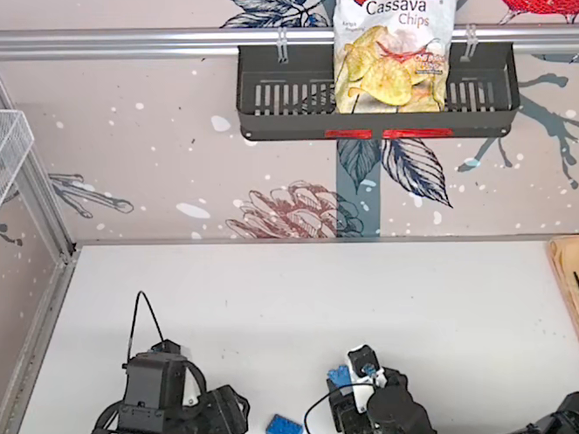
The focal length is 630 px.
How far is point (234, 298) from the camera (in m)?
1.147
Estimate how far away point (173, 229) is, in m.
1.258
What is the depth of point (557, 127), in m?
1.125
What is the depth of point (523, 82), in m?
1.051
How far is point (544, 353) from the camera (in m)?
1.082
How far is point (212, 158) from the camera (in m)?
1.153
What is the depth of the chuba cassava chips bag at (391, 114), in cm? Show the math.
Physical size: about 14.9 cm
Opposite edges: (339, 114), (443, 115)
Size in pixels = sqrt((443 - 339)^2 + (115 - 114)^2) = 104 px
Distance from the camera = focal length * physical size / size in pixels = 630 * 14.9 / 104 = 90.3 cm
